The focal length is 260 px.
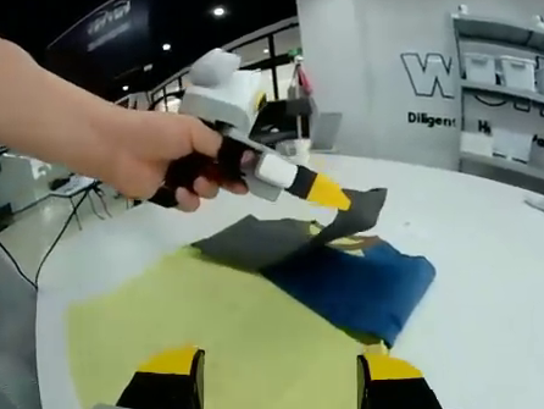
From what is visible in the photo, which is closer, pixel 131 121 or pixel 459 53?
pixel 131 121

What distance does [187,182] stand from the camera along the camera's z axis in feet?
0.76

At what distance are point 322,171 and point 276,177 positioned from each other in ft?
2.24

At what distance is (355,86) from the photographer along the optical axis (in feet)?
7.89

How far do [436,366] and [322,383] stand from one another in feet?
0.35

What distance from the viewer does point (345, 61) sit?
92.85 inches

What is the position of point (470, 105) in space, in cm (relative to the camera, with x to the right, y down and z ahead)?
(181.9, -99.5, 175.8)

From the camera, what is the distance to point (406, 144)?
7.718 ft

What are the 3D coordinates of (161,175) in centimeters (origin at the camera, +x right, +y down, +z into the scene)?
(-9.8, -2.8, 21.6)

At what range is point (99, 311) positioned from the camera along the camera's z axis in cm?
28.0

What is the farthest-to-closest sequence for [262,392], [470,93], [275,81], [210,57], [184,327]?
[275,81] > [470,93] > [184,327] > [210,57] > [262,392]

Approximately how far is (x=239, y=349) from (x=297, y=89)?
2.82 m

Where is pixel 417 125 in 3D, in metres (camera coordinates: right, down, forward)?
(1.442, -0.837, 2.217)

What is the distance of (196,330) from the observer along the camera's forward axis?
247 mm

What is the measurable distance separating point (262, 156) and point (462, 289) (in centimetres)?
28.5

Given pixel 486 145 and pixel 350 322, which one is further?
pixel 486 145

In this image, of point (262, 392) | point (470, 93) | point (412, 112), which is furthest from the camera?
point (412, 112)

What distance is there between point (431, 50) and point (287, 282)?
106.67 inches

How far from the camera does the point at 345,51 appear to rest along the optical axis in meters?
2.31

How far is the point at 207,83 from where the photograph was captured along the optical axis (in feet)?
0.70

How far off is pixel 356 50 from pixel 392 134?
969 millimetres

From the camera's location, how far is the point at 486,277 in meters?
0.25

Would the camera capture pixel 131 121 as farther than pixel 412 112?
No
